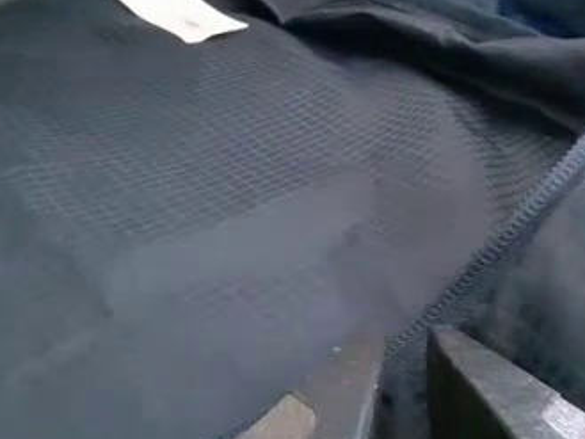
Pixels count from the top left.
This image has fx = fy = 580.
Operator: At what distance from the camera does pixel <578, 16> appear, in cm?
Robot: 18.5 cm
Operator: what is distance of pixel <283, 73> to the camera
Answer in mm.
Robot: 201 mm
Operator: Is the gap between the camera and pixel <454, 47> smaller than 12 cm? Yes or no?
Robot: no
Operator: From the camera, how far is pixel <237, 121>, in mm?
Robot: 183 mm
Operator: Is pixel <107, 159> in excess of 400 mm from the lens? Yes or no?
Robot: no
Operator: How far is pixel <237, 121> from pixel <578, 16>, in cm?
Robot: 11.7 cm
